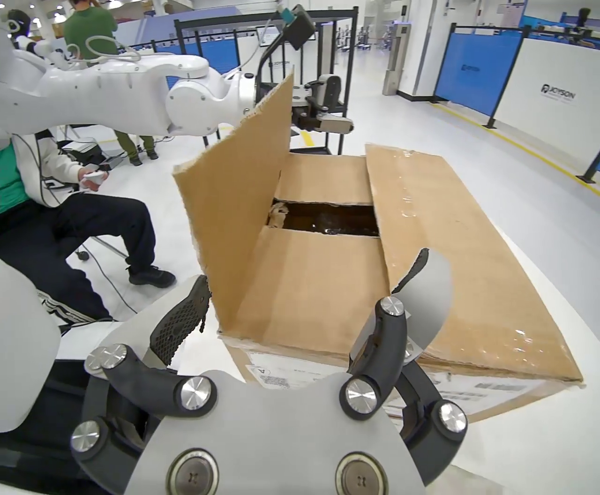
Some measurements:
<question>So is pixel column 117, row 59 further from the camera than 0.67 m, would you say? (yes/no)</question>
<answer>no</answer>
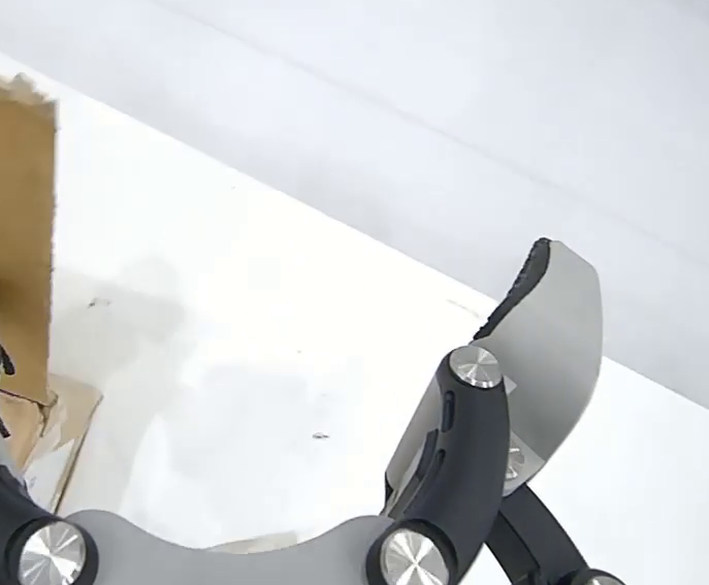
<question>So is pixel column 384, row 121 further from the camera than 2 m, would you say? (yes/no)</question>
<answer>no</answer>
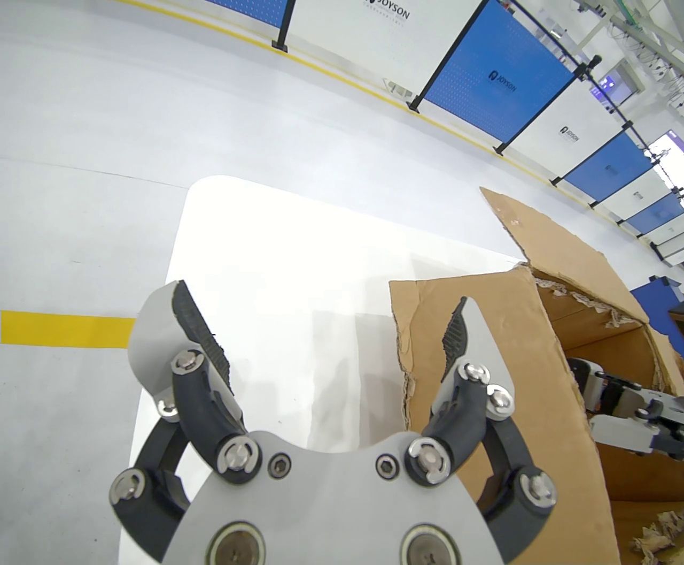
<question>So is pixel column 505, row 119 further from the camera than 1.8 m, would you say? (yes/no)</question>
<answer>yes</answer>
